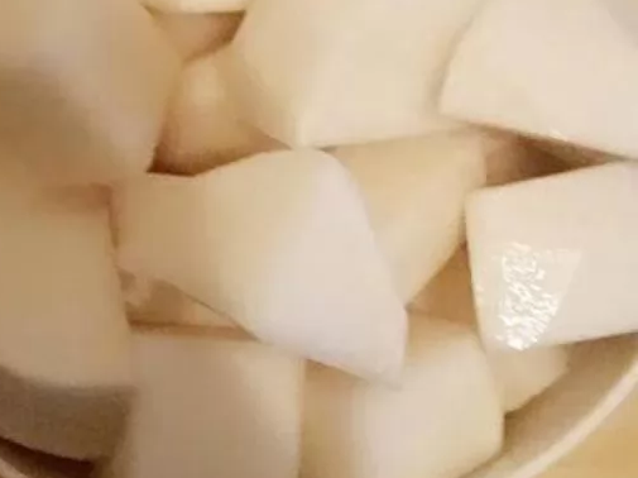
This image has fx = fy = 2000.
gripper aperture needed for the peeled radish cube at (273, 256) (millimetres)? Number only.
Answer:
37
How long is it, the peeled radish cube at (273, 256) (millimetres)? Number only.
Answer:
60
